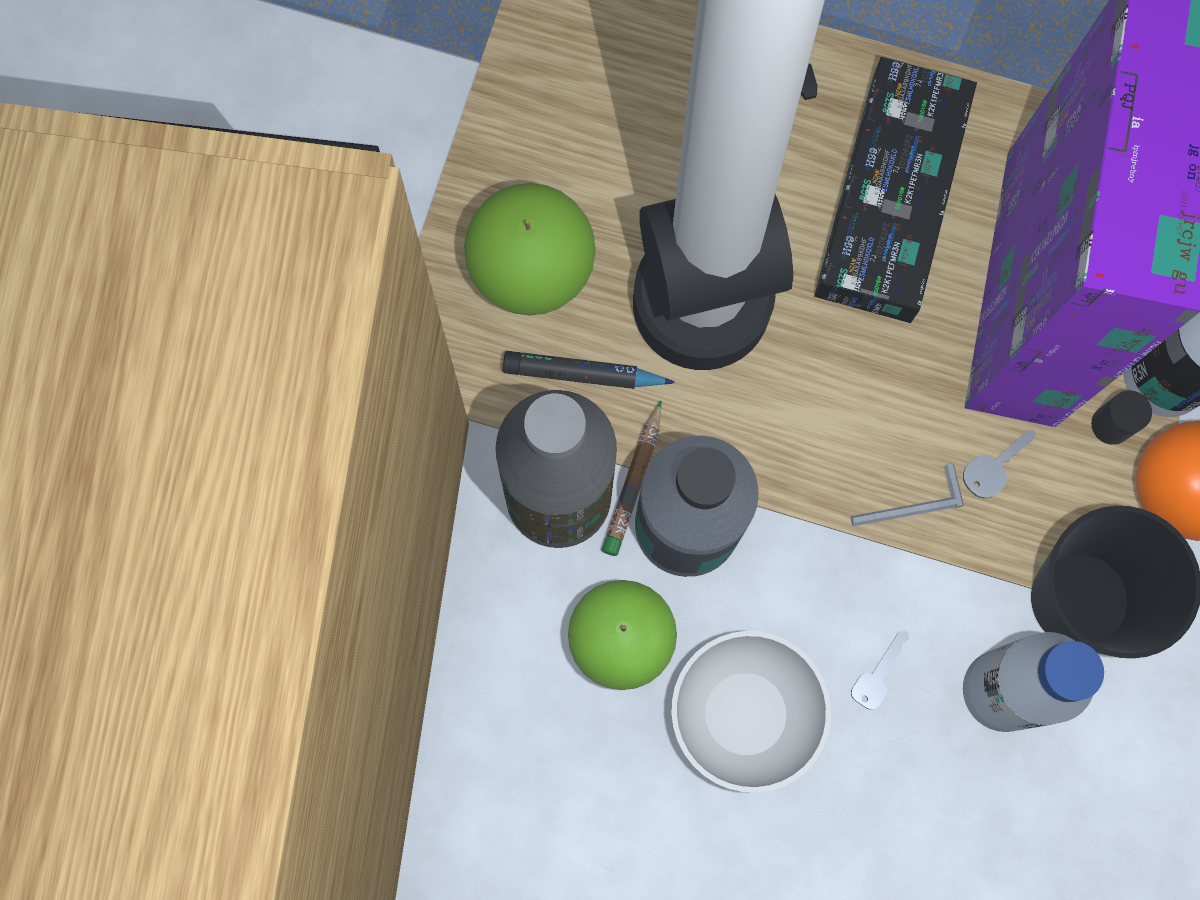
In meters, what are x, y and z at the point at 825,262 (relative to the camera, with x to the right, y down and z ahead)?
(0.137, -0.114, 0.982)

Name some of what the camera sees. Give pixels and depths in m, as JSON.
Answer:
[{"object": "bottle", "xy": [557, 467], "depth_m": 0.812}, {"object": "box", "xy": [896, 190], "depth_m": 0.988}]

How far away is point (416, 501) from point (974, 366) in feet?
1.269

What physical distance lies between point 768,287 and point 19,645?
0.471m

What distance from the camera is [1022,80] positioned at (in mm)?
1981

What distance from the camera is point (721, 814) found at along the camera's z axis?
93.6 cm

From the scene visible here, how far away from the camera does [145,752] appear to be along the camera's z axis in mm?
543

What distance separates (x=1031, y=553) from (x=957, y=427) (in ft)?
0.287

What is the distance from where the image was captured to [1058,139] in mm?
881

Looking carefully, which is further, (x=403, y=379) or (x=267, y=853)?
(x=403, y=379)

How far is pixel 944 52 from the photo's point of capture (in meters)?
1.987

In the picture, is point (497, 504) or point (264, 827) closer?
point (264, 827)

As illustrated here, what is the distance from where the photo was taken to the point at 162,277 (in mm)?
579

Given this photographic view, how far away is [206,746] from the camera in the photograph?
544 mm

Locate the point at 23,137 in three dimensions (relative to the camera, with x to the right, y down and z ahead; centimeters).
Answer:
(-21.0, -11.4, 59.0)

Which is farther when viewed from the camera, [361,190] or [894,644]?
[894,644]

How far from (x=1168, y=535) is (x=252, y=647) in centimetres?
55.5

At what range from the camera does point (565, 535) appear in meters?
0.923
